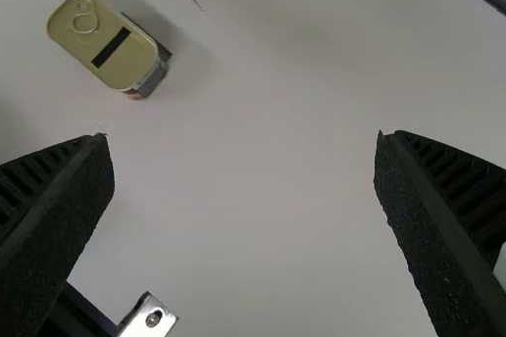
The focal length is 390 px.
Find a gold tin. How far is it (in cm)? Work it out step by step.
Position in the image: (97, 35)
Edges: (61, 5), (157, 84)
Apparent size = sqrt((157 - 61)^2 + (84 - 5)^2) = 124 px
Actual size ≈ 10.7 cm
Distance from the camera = focal length * actual size / apparent size = 390 * 10.7 / 124 = 33.7 cm
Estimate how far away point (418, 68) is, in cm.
38.9
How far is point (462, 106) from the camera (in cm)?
38.4
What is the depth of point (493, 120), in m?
0.383
